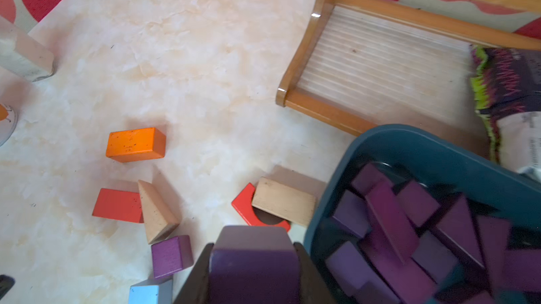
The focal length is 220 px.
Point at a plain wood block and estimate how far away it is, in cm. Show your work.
Position in the image: (288, 203)
Edge pixels: (279, 216), (289, 187)
Size in pixels = √((289 − 279)² + (216 − 187)²) = 31 px
Real size ≈ 2.9 cm
Distance from the camera = focal length × real size ÷ size in pixels = 220 × 2.9 ÷ 31 = 20.6 cm
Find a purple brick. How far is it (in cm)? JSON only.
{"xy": [172, 257], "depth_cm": 21.7}
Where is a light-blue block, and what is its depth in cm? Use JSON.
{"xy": [150, 293], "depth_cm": 20.8}
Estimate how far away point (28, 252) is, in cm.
26.4
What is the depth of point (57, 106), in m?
0.337
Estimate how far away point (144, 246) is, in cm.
25.1
